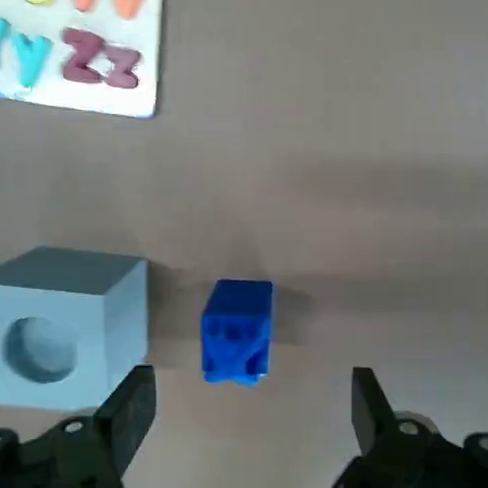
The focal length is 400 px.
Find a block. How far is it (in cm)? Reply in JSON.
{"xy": [56, 317], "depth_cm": 25.3}
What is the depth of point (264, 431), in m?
0.364
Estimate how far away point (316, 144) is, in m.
0.293
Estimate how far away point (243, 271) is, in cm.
32.2
